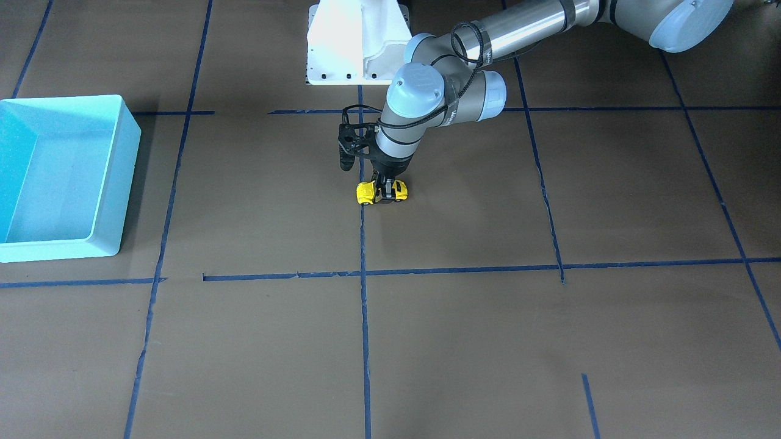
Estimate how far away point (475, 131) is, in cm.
98.2
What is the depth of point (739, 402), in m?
0.767
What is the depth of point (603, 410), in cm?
74.8
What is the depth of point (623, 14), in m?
0.745
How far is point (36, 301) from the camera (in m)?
0.782
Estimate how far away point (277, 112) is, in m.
0.979
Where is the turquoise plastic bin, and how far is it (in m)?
(69, 165), 0.896 m
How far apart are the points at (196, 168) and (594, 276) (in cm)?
86.6
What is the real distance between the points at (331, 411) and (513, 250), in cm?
46.7
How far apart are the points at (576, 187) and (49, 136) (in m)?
1.169
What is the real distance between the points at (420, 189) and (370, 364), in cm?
37.8
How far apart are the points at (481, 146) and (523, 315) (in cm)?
39.2
